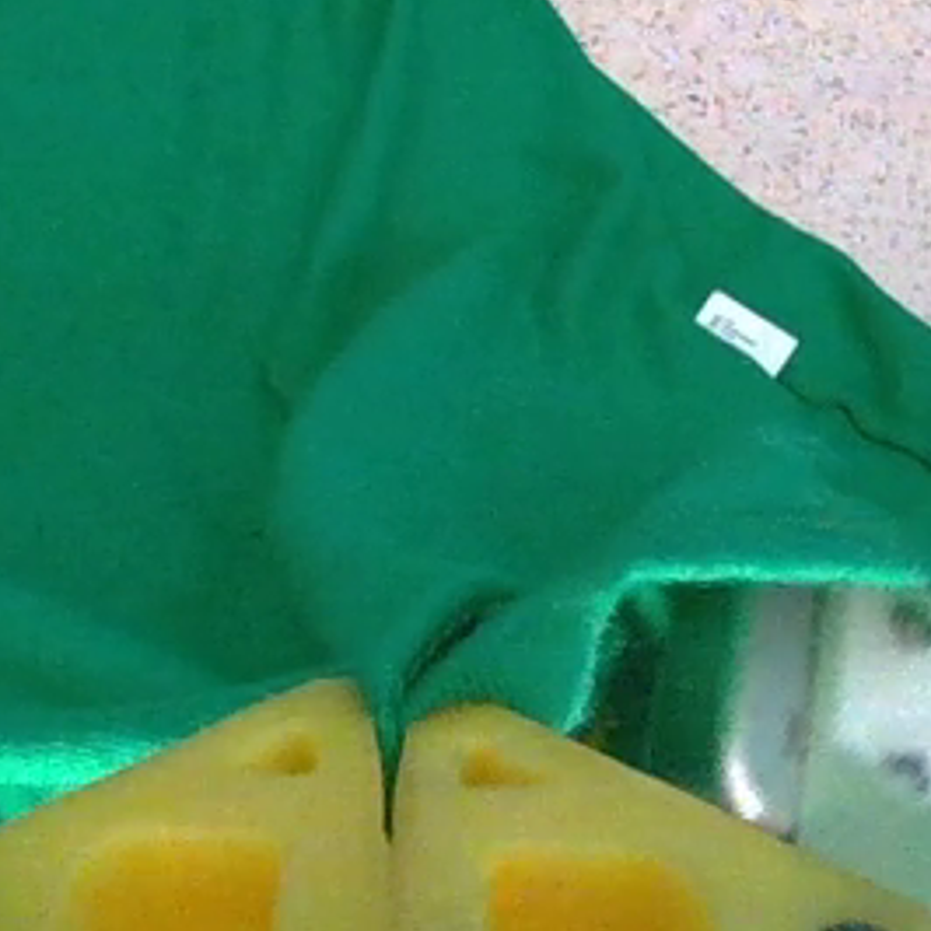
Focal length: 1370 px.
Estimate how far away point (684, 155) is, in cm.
38.4
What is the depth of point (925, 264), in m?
0.39
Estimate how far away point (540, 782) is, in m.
0.08
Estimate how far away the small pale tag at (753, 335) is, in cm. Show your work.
Real span ≈ 2.6 cm
Endpoints: (704, 301), (787, 360)
Span in pixels = √((787 - 704)² + (360 - 301)²) = 102 px
Depth = focal length · real span / span in pixels = 1370 · 2.6 / 102 = 34.9 cm
